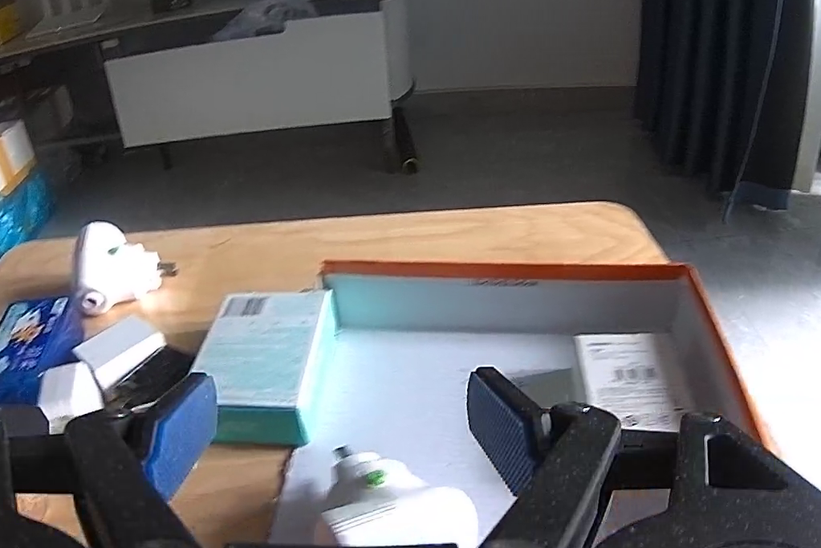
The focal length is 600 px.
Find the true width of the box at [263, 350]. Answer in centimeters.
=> 7 cm
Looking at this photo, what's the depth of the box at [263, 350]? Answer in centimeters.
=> The box at [263, 350] sits about 31 cm away.
